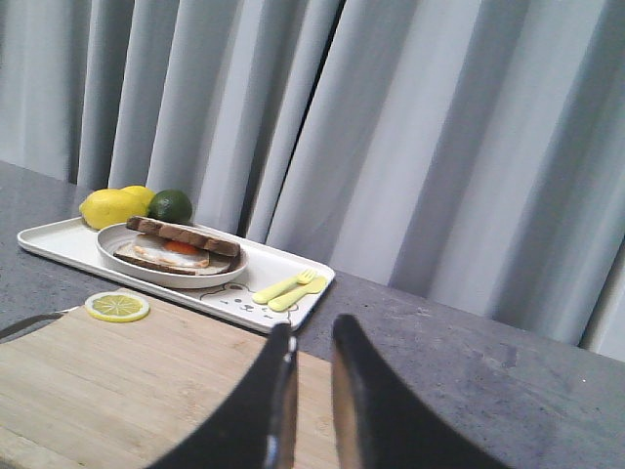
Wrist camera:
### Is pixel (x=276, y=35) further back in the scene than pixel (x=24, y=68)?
no

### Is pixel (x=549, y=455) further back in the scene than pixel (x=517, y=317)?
no

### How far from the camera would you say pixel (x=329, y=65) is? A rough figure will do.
755 millimeters

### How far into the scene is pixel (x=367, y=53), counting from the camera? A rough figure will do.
765 millimeters

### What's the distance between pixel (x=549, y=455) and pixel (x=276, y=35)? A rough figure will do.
683 millimeters

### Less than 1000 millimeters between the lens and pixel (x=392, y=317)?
yes

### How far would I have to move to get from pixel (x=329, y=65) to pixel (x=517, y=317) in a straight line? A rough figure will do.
510 millimeters

